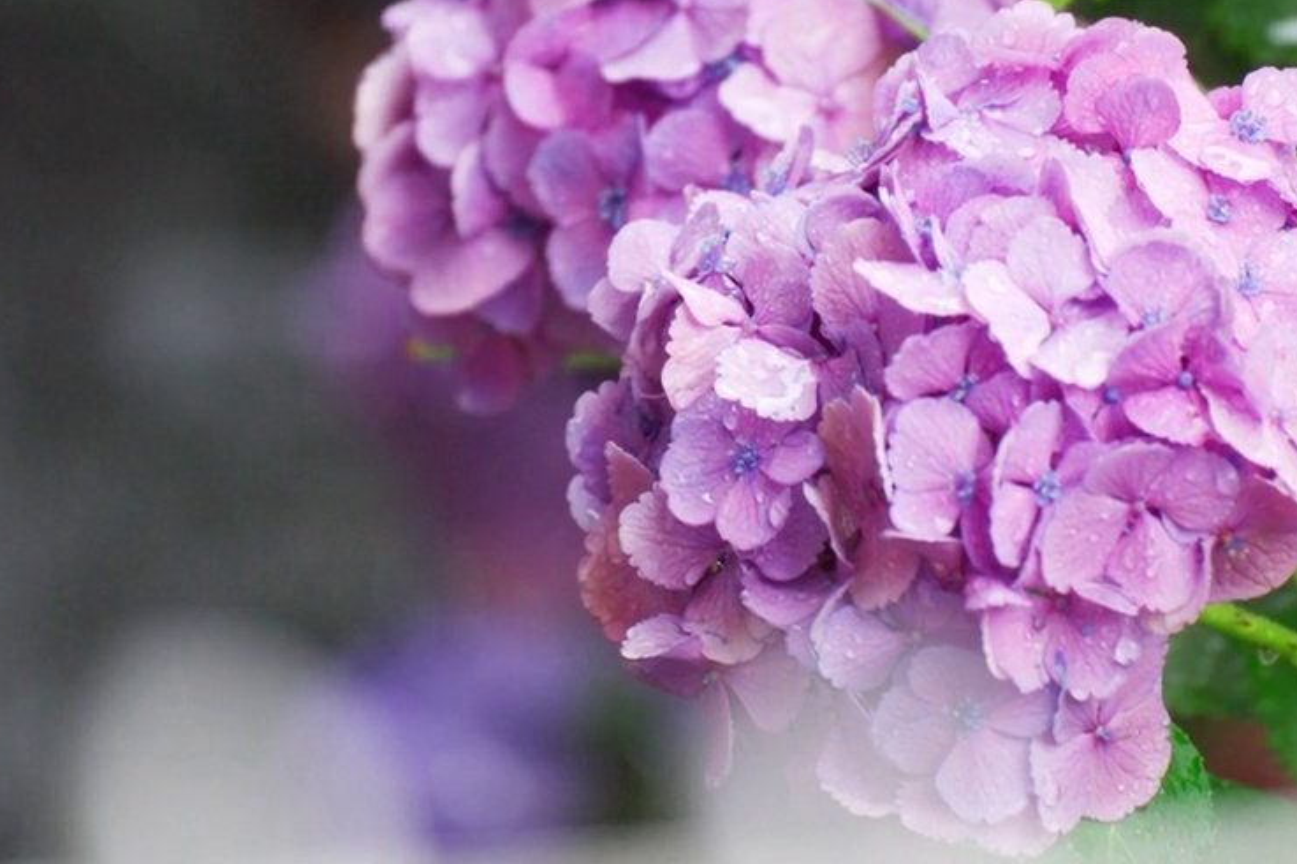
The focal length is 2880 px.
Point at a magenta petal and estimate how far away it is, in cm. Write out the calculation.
Pixel: (933, 465)
Edge pixels: (923, 535), (940, 398)
Apparent size = sqrt((940 - 923)^2 + (535 - 398)^2) = 138 px
Actual size ≈ 2.1 cm
Distance from the camera = focal length * actual size / apparent size = 2880 * 2.1 / 138 = 43.8 cm
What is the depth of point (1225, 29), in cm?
59.1
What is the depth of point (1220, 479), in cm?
43.0
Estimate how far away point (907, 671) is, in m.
0.443
